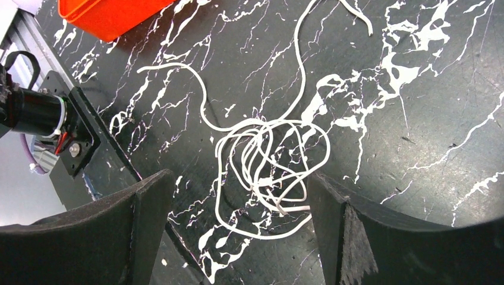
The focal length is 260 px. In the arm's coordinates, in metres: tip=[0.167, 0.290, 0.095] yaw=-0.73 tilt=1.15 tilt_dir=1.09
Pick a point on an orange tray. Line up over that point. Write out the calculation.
Orange tray: pixel (106, 18)
Where the gripper would land: (287, 183)
Gap right in the picture ≈ -0.220 m
Gap up in the picture ≈ 0.216 m
Picture right, in the arm's axes = (cos(yaw), sin(yaw)) = (cos(-0.73), sin(-0.73)) = (0.745, -0.667)
Picture up, in the arm's axes = (-sin(yaw), cos(yaw)) = (0.667, 0.745)
Move = gap right × picture right + gap up × picture up = -0.220 × (0.745, -0.667) + 0.216 × (0.667, 0.745) = (-0.020, 0.308) m
New position = tip + move = (0.167, 0.290) + (-0.020, 0.308) = (0.147, 0.598) m
Length of the move = √((-0.020)² + 0.308²) = 0.309 m
Lined up before moving (within 0.02 m)? 0.309 ≥ 0.02, so no
